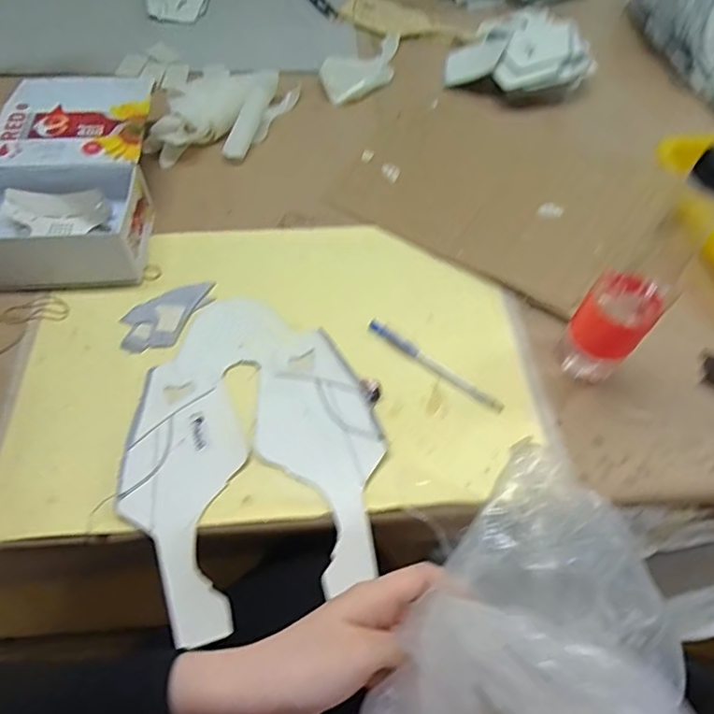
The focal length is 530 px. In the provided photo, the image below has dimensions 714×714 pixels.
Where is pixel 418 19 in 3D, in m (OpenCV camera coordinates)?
(0.092, -0.510, 0.804)

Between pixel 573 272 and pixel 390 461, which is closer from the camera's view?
pixel 390 461

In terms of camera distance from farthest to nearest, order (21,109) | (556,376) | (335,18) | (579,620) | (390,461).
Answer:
1. (335,18)
2. (21,109)
3. (556,376)
4. (390,461)
5. (579,620)

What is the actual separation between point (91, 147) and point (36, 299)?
0.162 meters

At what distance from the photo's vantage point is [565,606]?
279 millimetres

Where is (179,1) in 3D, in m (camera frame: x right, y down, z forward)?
(-0.262, -0.526, 0.787)

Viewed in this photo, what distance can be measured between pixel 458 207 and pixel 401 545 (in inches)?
13.93

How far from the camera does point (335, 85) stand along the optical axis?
691mm

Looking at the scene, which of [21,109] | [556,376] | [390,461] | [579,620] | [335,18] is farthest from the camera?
[335,18]

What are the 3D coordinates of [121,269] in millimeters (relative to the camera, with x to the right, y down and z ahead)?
(-230, -85, 518)

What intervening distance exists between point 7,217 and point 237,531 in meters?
0.384

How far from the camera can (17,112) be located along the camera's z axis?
1.760 ft

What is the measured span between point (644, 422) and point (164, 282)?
0.459m

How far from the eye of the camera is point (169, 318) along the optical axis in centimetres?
49.0

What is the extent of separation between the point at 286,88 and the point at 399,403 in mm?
453

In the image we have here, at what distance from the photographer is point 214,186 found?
1.947ft

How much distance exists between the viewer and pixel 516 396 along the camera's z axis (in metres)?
0.463

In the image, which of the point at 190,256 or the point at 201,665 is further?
the point at 190,256

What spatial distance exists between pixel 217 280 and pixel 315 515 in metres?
0.254

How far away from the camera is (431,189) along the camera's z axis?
585mm

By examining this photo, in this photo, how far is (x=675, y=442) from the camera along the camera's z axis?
44.2cm

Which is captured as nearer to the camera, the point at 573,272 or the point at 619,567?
the point at 619,567

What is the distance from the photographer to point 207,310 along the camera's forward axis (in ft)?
1.648
